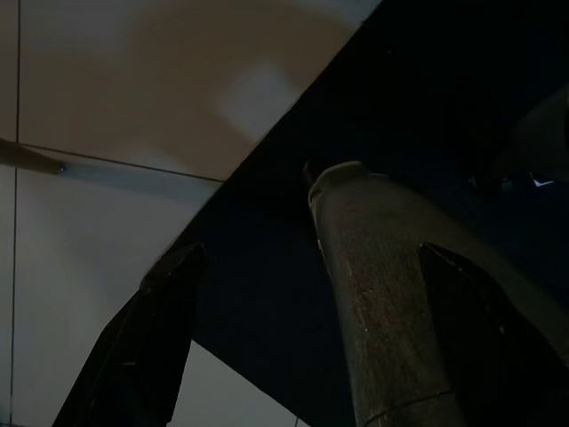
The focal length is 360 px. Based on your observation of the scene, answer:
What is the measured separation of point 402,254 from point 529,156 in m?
0.27

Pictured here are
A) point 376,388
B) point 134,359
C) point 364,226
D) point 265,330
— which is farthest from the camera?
point 265,330

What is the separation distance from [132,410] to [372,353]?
6.5cm

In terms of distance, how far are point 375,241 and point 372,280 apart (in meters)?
0.02

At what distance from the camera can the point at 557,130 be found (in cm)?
27.5

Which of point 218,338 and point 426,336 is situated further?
point 218,338

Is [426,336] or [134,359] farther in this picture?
[426,336]

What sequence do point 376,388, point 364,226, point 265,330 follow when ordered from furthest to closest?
point 265,330 → point 364,226 → point 376,388

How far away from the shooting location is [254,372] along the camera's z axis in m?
0.43

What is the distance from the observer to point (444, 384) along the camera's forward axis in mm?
91

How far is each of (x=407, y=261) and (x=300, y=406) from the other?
1.264 ft

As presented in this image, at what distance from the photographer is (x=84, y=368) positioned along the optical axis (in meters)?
0.07

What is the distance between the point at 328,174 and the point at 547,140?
18.6 centimetres

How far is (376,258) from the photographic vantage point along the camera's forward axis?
5.08 inches

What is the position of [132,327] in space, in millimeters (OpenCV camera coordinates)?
(-30, 23, 72)

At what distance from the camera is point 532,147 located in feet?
1.01

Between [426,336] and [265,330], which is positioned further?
[265,330]

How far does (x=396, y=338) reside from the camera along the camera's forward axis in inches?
4.01

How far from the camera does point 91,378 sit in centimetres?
6.4

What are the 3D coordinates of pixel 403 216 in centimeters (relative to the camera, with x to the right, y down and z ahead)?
(5.0, 0.0, 14.8)

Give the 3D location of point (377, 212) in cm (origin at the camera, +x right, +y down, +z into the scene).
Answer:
(4.2, -0.2, 15.7)

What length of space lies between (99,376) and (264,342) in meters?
0.39

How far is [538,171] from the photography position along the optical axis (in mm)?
307
